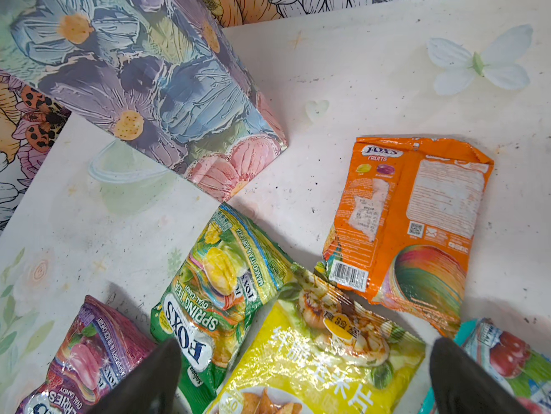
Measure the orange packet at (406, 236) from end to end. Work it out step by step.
Actual size: about 15.7 cm
Opposite edges: (385, 306), (436, 138)
Apparent size = sqrt((436 - 385)^2 + (306 - 138)^2) = 176 px
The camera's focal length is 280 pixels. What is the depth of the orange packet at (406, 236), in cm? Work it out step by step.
Depth = focal length * actual size / apparent size = 280 * 15.7 / 176 = 25.0 cm
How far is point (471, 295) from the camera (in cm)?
23.3
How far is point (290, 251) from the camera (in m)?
0.306
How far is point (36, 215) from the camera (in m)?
0.504
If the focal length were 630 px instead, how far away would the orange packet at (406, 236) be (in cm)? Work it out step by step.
Depth = focal length * actual size / apparent size = 630 * 15.7 / 176 = 56.2 cm
